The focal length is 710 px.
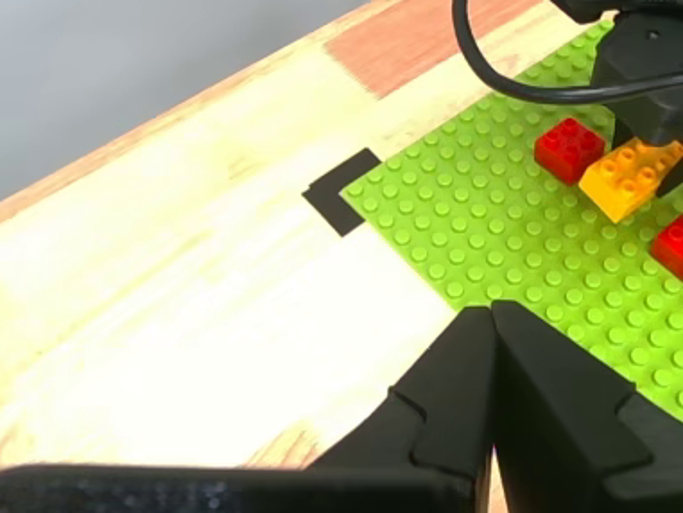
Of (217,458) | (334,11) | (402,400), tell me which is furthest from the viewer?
(334,11)

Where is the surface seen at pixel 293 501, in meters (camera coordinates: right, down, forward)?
(-0.002, 0.012, 0.036)

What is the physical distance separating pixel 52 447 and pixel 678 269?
35.4 centimetres

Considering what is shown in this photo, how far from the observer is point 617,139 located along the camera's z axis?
0.399 metres

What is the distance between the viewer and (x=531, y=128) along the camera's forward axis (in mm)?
466

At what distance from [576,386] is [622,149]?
0.355 m

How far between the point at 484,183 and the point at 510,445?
1.206 feet

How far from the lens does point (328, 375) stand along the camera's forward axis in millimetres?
394

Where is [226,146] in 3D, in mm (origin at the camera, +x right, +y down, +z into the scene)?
(-77, -76, 491)

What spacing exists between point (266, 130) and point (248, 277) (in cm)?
11.7

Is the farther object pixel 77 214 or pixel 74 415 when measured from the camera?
pixel 77 214

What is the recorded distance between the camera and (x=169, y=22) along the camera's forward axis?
1.082 meters

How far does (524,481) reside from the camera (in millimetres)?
83

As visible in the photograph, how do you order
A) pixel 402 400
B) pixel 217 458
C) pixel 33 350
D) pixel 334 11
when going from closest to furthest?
pixel 402 400 < pixel 217 458 < pixel 33 350 < pixel 334 11

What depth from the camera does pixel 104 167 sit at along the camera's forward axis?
0.493m

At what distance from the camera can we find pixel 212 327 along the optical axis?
0.419 metres

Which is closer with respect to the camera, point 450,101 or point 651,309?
point 651,309

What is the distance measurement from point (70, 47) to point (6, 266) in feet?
2.161

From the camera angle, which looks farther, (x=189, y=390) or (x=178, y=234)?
(x=178, y=234)

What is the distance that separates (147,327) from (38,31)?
71.5cm

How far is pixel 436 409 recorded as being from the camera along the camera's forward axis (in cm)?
6.9

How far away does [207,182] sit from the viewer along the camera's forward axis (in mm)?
477

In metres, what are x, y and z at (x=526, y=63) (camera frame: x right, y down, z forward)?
(0.136, -0.142, 0.501)
